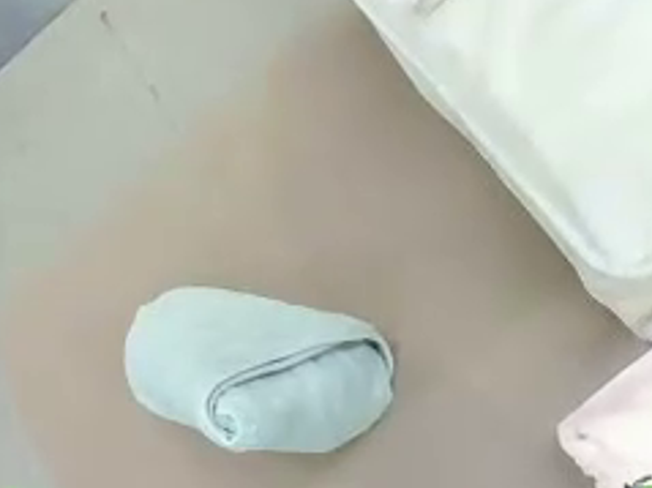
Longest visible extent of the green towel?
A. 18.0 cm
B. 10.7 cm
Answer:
A
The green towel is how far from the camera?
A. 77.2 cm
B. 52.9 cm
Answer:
B
